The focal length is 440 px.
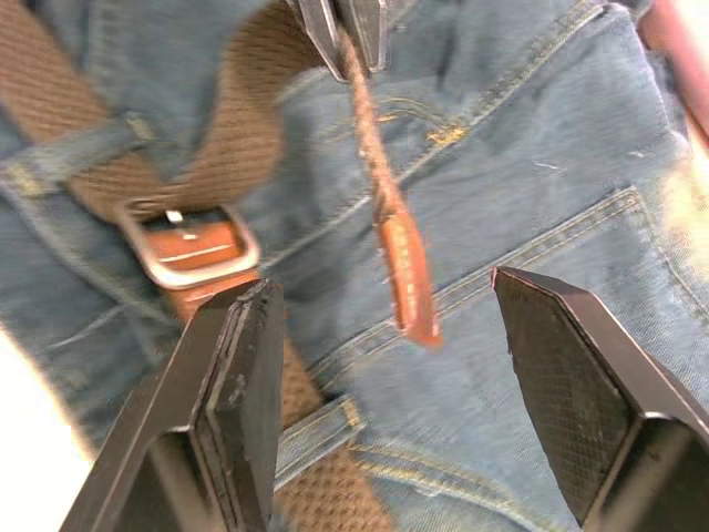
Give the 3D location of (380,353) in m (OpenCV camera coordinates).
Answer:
(0.011, 0.037, 0.176)

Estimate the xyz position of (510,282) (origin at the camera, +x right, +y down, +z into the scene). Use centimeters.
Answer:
(3.4, 0.4, 9.5)

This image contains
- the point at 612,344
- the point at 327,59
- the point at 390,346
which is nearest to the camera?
the point at 612,344

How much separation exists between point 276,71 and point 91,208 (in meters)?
0.082

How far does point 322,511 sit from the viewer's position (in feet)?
0.457

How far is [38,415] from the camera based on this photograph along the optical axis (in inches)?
5.99

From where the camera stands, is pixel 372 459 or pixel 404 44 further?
pixel 404 44

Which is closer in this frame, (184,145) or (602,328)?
(602,328)

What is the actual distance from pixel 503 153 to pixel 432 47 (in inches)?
2.67

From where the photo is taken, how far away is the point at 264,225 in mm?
175

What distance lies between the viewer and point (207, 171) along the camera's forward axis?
152 millimetres

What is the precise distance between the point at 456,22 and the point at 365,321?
16.5 cm

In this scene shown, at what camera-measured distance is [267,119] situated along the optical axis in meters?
0.162

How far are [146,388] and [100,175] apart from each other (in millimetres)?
126

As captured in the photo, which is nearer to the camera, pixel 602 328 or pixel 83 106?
pixel 602 328

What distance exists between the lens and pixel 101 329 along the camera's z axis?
14.7cm

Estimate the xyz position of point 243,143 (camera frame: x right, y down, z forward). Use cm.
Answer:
(-4.0, -4.2, 15.5)

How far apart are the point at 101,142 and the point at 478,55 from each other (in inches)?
7.14

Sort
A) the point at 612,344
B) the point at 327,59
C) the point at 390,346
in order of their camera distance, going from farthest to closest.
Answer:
the point at 390,346
the point at 327,59
the point at 612,344

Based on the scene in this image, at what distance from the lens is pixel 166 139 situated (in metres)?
0.178

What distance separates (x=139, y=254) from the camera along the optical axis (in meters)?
0.140

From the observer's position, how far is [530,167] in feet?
0.718

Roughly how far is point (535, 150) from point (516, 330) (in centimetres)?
15.7
